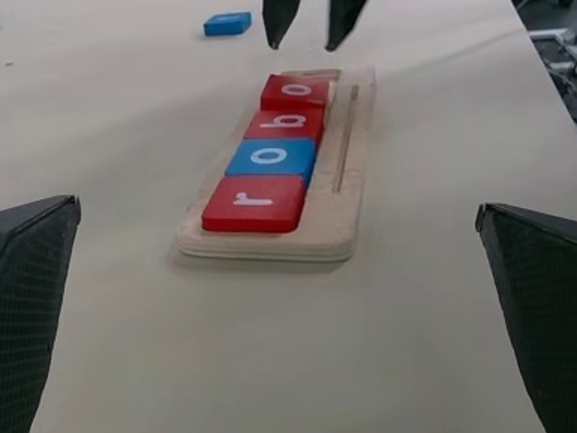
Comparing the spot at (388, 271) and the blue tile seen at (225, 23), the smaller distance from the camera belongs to the spot at (388, 271).
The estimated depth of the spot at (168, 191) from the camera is 243 mm.
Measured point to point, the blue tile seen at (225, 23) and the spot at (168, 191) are 222 mm apart.
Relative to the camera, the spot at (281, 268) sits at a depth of 193 mm.
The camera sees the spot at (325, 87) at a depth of 287 mm.
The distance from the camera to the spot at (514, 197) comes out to 216 mm.
